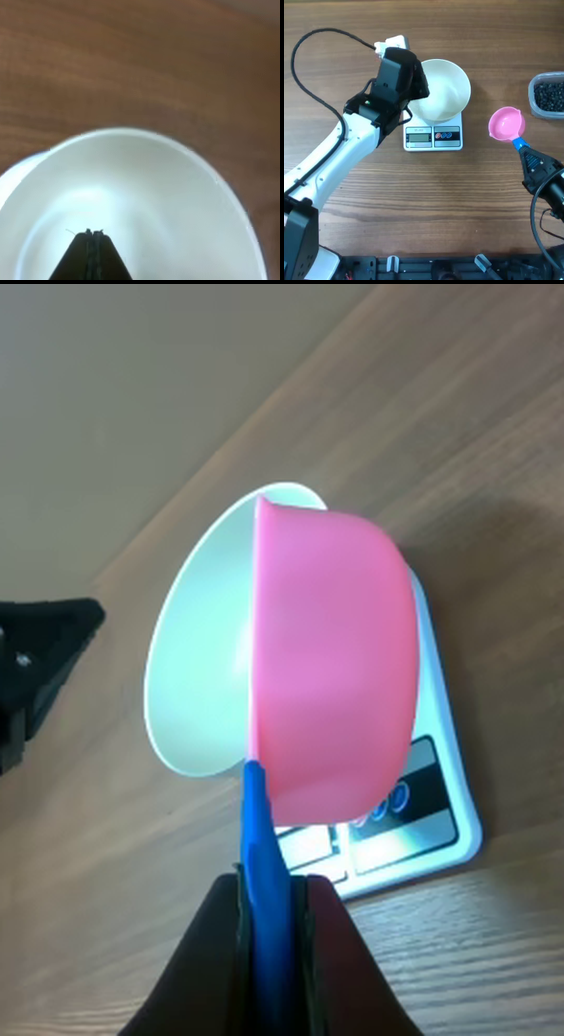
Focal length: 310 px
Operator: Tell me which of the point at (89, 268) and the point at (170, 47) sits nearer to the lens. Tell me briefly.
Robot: The point at (89, 268), it seems.
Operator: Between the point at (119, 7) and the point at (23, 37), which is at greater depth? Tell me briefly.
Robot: the point at (119, 7)
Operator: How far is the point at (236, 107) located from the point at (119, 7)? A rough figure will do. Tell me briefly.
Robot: Close to 19cm.
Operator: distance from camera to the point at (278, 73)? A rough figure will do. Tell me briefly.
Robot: I'd say 46cm.
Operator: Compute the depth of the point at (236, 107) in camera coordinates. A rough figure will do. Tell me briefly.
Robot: The point at (236, 107) sits about 40cm away.
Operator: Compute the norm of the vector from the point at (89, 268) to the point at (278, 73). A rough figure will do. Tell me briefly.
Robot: That's roughly 46cm.
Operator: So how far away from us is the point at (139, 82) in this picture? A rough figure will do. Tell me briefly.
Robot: Looks like 34cm.
